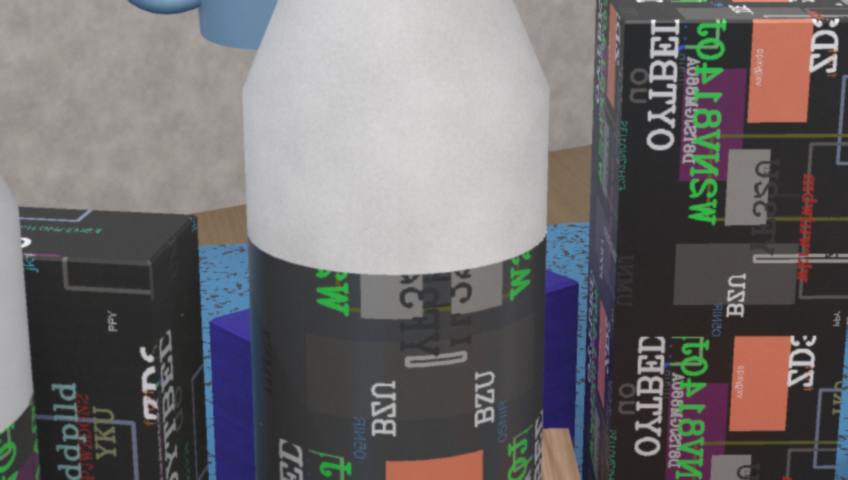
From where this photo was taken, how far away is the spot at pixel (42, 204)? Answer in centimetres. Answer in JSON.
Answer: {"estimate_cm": 360.6}
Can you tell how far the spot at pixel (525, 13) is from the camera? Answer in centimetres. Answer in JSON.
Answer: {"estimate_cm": 416.9}
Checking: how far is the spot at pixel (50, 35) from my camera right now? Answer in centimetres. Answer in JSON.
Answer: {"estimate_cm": 351.8}
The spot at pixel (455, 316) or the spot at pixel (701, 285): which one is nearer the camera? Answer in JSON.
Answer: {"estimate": "spot at pixel (455, 316)"}
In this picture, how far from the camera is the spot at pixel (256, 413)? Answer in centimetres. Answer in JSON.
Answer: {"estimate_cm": 43.1}
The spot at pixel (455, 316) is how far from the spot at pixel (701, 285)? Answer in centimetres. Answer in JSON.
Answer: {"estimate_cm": 11.5}
